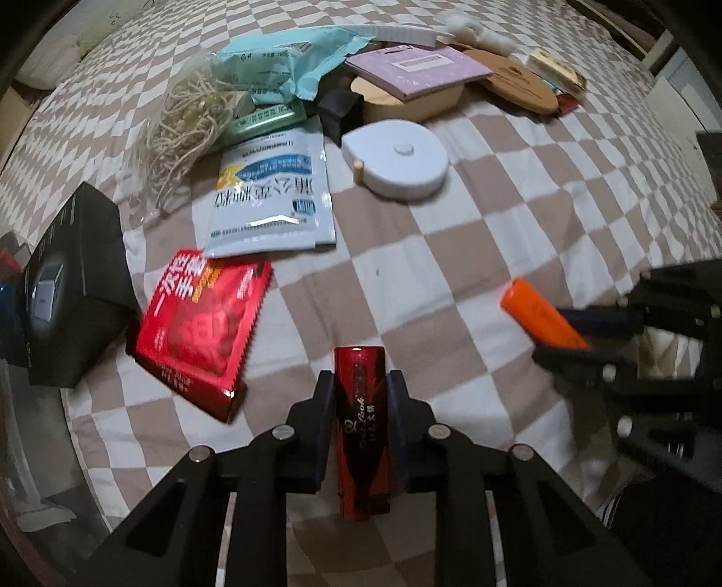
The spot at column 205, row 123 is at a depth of 11.2 centimeters.
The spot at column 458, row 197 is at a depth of 13.8 centimeters.
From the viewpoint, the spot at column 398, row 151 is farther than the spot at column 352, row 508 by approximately 3.3 centimeters.
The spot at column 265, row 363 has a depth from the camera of 12.1 centimeters.
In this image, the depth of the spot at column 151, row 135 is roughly 11.6 centimeters.
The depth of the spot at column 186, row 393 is 11.2 centimeters.
